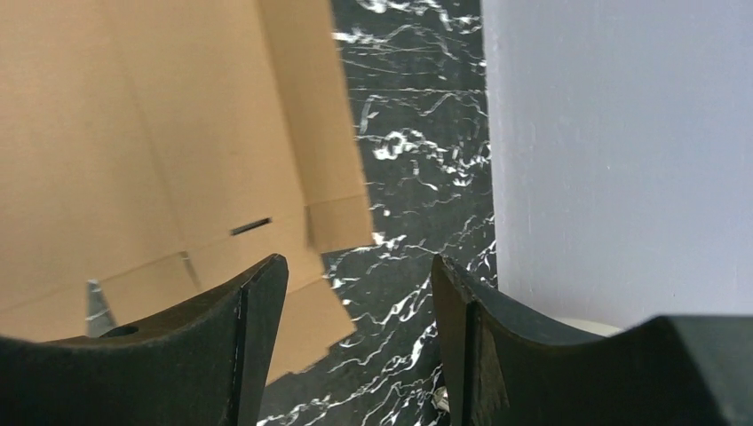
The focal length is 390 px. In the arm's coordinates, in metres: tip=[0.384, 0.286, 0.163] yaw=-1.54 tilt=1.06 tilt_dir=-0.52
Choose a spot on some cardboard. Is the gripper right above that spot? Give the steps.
Cardboard: at (176, 123)
Where the gripper would land: (213, 239)
Offset right in the picture ≈ -0.022 m
Offset up in the picture ≈ 0.073 m
Picture right, in the arm's axes = (cos(yaw), sin(yaw)) = (cos(-1.54), sin(-1.54)) = (0.031, -1.000)
Picture up, in the arm's axes = (-sin(yaw), cos(yaw)) = (1.000, 0.031)
Move = offset right * picture right + offset up * picture up = -0.022 * (0.031, -1.000) + 0.073 * (1.000, 0.031) = (0.072, 0.024) m
New position = tip + move = (0.384, 0.286) + (0.072, 0.024) = (0.456, 0.310) m
Distance to move = sqrt(0.072^2 + 0.024^2) = 0.076 m
Lined up (within 0.02 m)? 0.076 >= 0.02, so no
